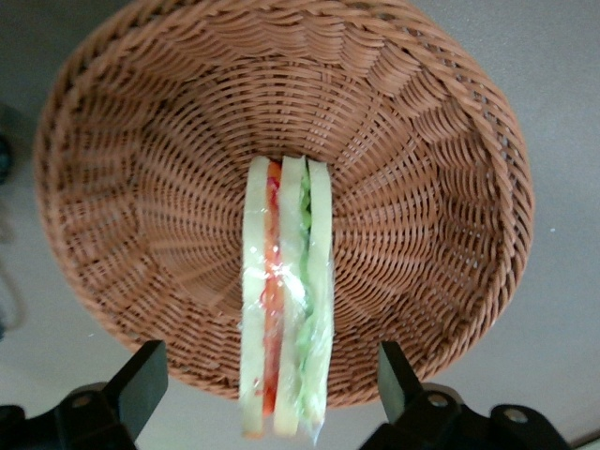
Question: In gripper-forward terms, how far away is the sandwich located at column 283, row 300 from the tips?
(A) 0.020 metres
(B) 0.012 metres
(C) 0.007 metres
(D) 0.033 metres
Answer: D

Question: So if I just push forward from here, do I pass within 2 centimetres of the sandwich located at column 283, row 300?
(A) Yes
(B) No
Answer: A

